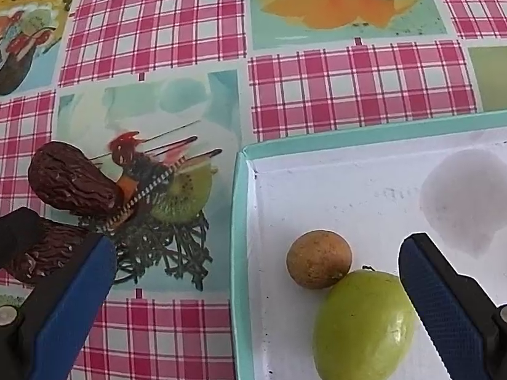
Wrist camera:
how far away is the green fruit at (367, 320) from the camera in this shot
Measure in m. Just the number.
0.117

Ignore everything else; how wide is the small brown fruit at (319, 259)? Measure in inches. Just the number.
1.0

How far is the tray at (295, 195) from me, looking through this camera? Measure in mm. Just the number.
173

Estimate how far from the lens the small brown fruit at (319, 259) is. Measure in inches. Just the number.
5.5

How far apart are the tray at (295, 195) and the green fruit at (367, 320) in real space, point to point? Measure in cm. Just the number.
7.0

